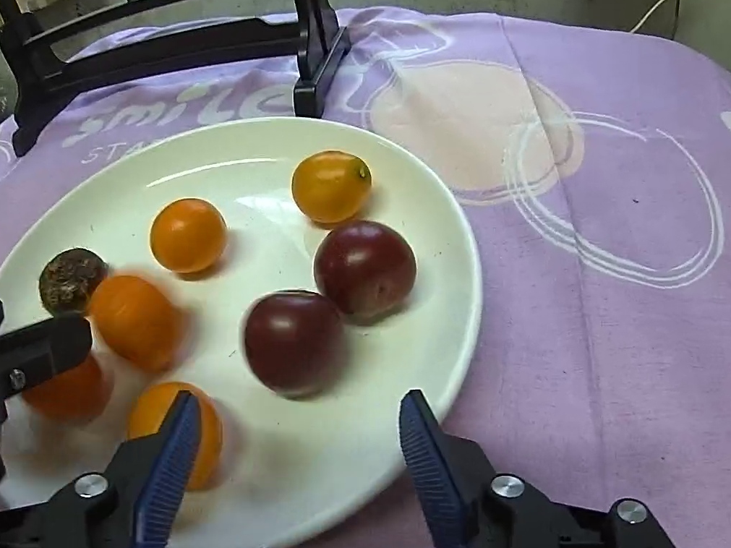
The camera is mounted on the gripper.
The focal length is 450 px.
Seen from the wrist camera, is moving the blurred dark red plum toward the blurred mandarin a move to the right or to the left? left
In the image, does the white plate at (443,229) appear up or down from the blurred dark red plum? up
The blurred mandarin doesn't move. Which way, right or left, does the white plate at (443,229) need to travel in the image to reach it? left
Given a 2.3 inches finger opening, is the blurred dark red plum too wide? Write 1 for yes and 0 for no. 0
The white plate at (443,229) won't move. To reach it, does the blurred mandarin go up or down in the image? up
